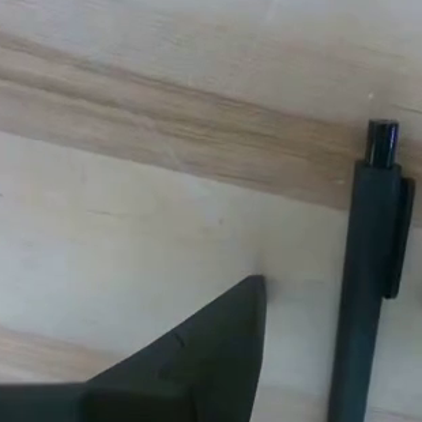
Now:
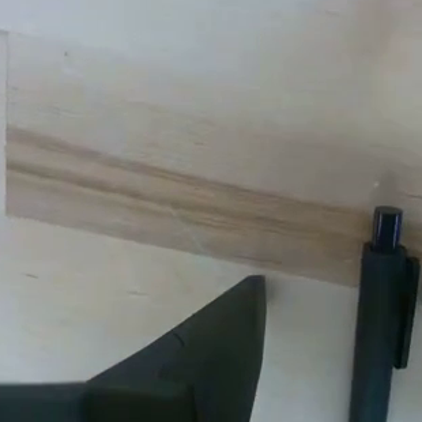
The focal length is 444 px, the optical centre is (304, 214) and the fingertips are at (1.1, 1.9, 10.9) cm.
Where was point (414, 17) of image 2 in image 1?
out of view
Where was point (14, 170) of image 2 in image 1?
out of view
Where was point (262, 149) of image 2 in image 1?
[247, 53]
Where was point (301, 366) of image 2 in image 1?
[286, 295]
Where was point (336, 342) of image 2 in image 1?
[323, 271]
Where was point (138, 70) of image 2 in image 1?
out of view
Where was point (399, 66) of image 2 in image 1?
out of view
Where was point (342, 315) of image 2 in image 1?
[331, 242]
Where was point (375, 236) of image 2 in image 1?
[368, 154]
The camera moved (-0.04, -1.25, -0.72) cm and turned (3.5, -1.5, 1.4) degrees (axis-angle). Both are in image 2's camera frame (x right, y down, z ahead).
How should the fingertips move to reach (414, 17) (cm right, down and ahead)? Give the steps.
Same point in image 1: out of view, so can't triangulate
Estimated depth ≈ 9.1 cm
Right of the camera = (x - centre x) · depth / focal length = (414 - 304) · 9.1 / 444 = 2.3 cm
Down from the camera = (y - centre y) · depth / focal length = (17 - 214) · 9.1 / 444 = -4.0 cm
From the fingertips = (right, down, depth) - fingertips = (2.3, -4.0, 9.1) - (1.1, 1.9, 10.9) = (1.2, -5.9, -1.8) cm
Between the fingers? no
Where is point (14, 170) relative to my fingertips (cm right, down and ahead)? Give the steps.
Same point in image 1: out of view, so can't triangulate
Estimated depth ≈ 10.5 cm
Right of the camera = (x - centre x) · depth / focal length = (14 - 304) · 10.5 / 444 = -6.9 cm
Down from the camera = (y - centre y) · depth / focal length = (170 - 214) · 10.5 / 444 = -1.0 cm
From the fingertips = (right, down, depth) - fingertips = (-6.9, -1.0, 10.5) - (1.1, 1.9, 10.9) = (-8.0, -2.9, -0.4) cm
Between the fingers? no
